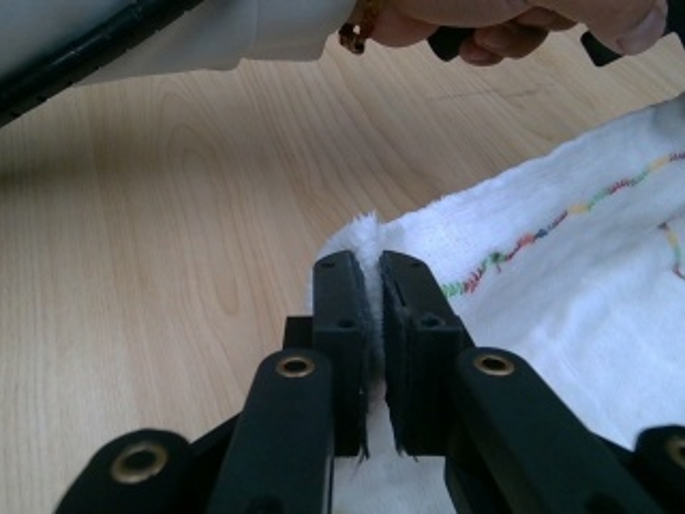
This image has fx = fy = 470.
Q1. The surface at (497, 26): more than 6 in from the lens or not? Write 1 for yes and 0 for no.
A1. 1

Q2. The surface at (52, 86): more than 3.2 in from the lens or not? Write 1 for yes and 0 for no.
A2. 1

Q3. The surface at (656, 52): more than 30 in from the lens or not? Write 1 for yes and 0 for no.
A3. 0

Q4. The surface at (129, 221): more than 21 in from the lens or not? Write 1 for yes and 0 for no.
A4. 0

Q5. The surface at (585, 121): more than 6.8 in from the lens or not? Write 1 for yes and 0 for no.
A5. 1

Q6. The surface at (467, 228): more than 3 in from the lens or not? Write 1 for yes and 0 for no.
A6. 1

